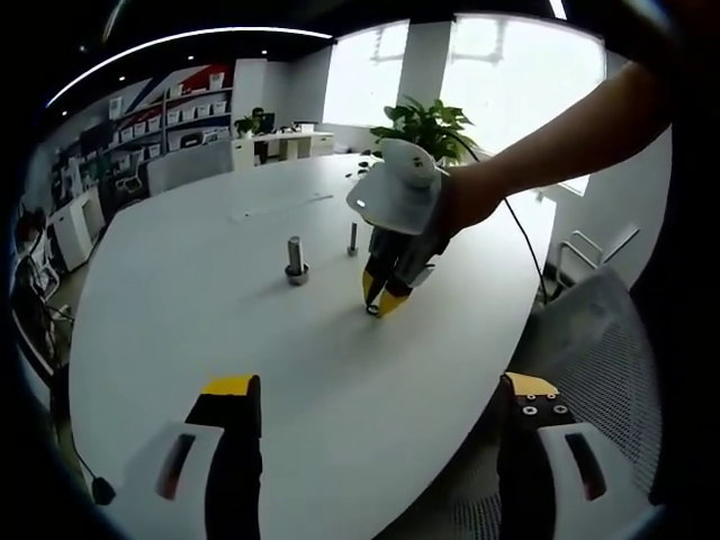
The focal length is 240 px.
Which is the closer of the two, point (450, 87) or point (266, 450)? Point (266, 450) sits closer.
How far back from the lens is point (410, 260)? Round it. It's 24 centimeters away.
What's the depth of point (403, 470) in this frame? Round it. Looks like 15 centimeters.
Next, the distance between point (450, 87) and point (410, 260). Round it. Roughly 299 centimeters.
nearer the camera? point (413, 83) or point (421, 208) Point (421, 208) is closest.
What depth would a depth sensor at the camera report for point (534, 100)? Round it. Somewhere near 151 centimeters.
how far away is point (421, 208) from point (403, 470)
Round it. I'd say 22 centimeters.
